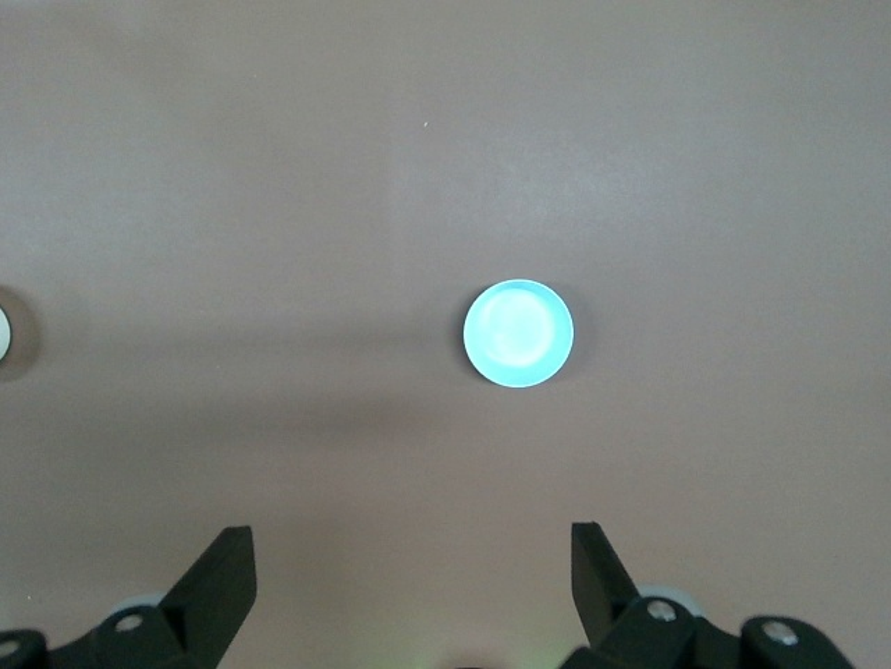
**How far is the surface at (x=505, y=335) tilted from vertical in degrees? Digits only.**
90

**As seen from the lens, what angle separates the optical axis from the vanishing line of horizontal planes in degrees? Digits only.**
81

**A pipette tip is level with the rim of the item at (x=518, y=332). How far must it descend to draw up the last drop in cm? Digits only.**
2.1

